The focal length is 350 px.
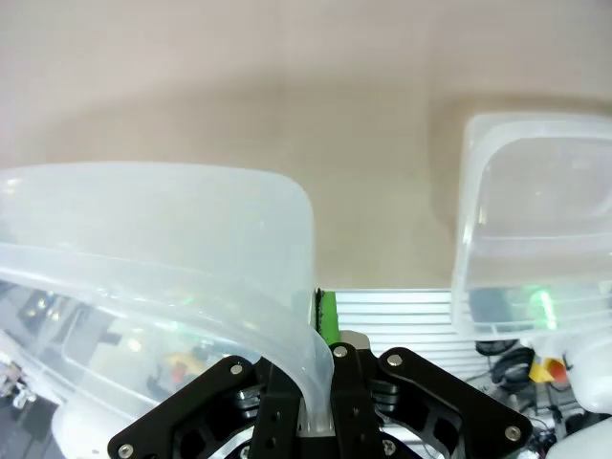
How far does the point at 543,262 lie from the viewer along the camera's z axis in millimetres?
347

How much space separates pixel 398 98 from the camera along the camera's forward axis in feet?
0.904

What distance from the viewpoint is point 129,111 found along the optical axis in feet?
1.032

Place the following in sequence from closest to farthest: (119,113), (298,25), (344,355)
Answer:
(344,355), (298,25), (119,113)

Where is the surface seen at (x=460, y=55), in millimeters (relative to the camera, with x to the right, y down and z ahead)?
(128, -150, 243)

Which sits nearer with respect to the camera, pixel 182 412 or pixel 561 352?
pixel 182 412

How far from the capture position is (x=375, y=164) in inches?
12.45

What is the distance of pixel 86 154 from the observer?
353 mm

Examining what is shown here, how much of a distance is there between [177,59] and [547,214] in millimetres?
404

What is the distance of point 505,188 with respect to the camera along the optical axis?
1.001 feet

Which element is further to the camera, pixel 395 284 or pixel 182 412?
pixel 395 284

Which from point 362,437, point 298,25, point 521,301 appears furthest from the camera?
point 521,301

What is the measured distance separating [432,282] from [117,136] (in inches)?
15.62

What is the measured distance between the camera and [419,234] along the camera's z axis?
354 mm

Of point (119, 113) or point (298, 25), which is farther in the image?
point (119, 113)

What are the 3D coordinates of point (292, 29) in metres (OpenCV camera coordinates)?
(-0.011, -0.171, 0.252)

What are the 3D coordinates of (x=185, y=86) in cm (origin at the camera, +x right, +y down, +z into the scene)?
(-11.3, -14.1, 29.4)

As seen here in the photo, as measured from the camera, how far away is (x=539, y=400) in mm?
687

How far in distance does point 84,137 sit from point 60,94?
0.206ft

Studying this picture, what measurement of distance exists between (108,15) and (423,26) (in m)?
0.292

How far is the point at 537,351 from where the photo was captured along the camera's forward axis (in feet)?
1.809

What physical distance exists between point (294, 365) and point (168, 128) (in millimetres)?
300

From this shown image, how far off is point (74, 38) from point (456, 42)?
1.229 ft
